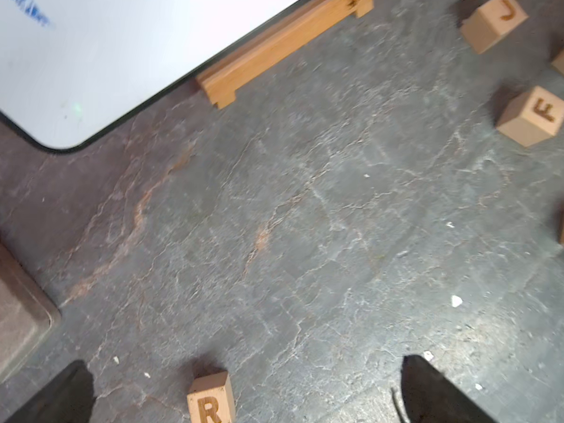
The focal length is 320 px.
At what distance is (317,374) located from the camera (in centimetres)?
27.4

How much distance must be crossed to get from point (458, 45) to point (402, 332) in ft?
0.820

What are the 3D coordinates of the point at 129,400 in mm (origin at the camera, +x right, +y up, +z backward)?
(-128, -147, -261)

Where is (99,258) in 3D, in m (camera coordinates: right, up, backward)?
(-0.162, -0.039, -0.269)

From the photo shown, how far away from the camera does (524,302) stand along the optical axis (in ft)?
0.961

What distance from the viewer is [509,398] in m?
0.284

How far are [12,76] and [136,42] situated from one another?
0.077 meters

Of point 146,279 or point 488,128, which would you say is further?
point 488,128

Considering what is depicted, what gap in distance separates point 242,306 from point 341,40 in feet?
0.813

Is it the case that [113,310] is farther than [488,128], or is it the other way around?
[488,128]

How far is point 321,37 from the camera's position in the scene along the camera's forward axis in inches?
11.98

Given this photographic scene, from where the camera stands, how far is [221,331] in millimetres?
272

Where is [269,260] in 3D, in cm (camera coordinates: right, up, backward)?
(-1.3, -3.9, -28.1)

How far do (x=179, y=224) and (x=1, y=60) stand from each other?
0.163 meters

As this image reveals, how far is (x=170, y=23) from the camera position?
20.3cm

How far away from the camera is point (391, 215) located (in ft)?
0.959

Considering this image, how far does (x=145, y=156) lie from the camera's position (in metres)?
0.281

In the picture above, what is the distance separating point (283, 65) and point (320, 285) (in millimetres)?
192

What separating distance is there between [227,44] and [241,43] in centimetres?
1.2

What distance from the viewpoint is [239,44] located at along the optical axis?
0.801ft

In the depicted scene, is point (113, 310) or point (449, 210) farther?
point (449, 210)
